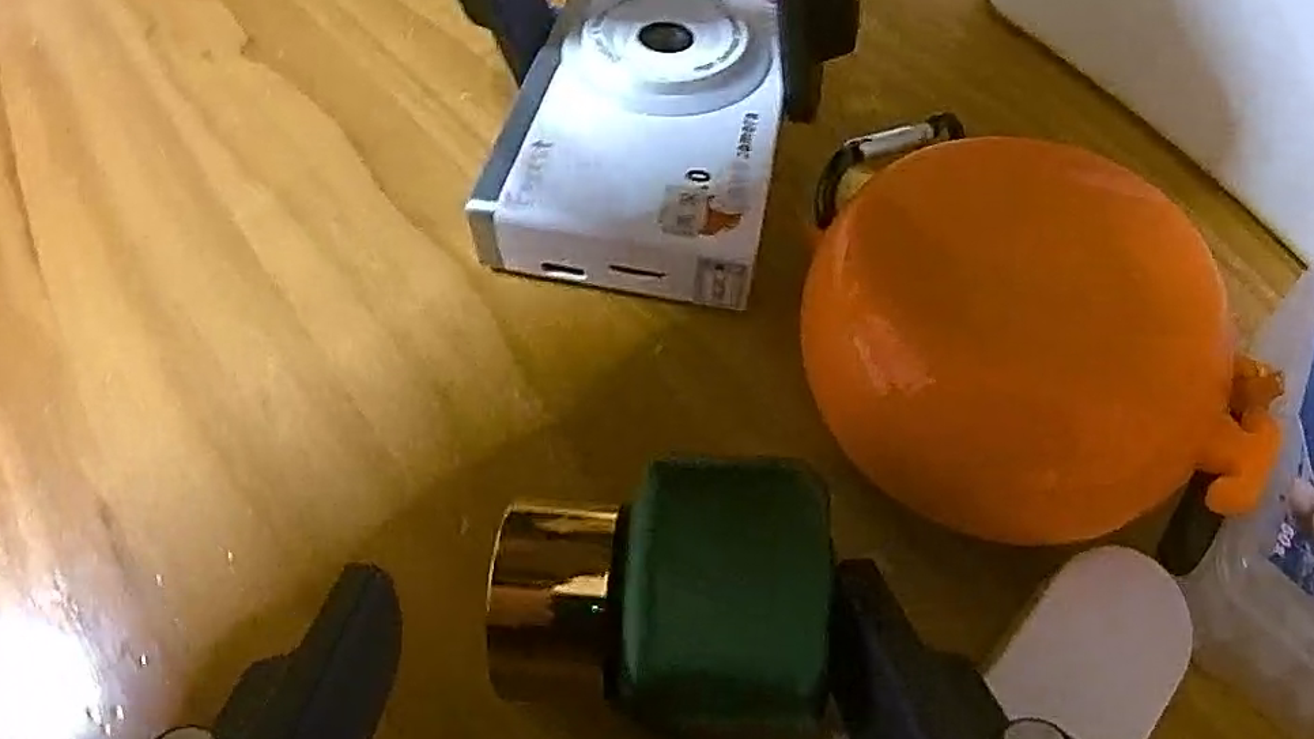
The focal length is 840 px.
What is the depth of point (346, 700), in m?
0.09
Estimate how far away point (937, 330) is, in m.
0.12
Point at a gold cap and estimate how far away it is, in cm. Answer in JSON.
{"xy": [550, 623], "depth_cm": 10.8}
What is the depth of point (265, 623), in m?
0.13
